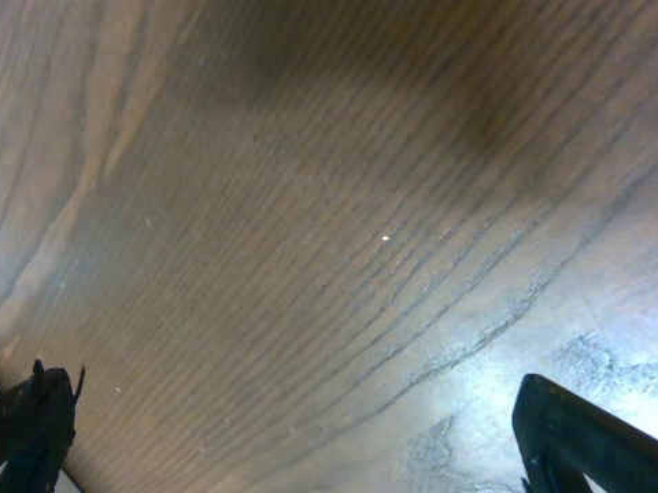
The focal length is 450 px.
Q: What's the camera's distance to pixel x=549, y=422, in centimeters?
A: 8.7
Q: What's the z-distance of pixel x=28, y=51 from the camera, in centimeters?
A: 20.6
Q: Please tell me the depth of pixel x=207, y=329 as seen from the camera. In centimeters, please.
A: 20.9
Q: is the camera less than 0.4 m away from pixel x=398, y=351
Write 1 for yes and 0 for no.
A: 1
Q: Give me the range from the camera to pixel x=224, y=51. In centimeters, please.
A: 17.0
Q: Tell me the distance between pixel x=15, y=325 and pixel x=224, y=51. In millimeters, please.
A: 224
